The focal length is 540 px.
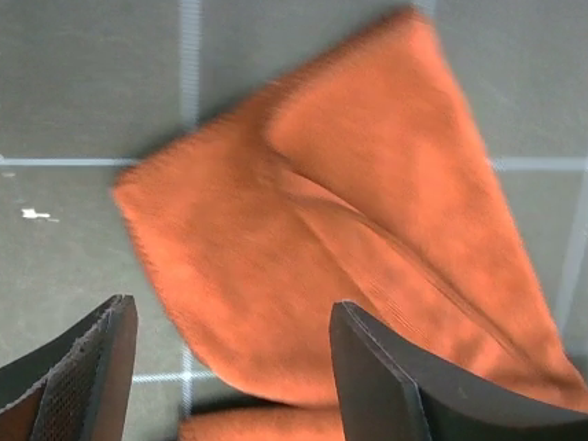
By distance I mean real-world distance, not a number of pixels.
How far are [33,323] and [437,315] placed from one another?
0.204 m

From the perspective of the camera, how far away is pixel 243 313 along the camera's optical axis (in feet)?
0.853

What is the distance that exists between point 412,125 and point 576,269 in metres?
0.137

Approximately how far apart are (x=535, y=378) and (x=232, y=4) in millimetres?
257

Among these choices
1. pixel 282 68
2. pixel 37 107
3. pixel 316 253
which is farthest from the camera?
pixel 316 253

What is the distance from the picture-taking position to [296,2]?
0.235 m

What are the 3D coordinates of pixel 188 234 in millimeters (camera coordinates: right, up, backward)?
(-48, -6, -243)

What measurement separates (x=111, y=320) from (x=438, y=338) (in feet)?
0.707

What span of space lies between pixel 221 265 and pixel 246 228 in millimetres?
21

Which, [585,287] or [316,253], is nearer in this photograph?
[316,253]

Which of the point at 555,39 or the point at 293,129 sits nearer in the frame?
the point at 293,129

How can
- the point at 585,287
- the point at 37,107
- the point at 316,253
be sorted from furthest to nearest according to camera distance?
the point at 585,287, the point at 316,253, the point at 37,107

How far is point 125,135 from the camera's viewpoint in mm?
229

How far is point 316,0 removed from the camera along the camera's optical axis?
0.780ft

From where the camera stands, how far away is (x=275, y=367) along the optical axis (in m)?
0.272

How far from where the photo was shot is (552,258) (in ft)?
1.009

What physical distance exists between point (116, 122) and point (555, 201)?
0.746 ft

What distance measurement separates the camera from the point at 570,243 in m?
0.308

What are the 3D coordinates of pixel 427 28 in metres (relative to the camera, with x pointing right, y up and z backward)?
(0.058, 0.084, -0.247)

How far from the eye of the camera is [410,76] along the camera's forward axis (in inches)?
9.94

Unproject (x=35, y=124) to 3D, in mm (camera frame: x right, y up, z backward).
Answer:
(-108, 40, -218)

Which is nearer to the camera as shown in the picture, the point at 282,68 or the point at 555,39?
the point at 282,68

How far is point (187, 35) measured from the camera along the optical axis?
0.227 meters
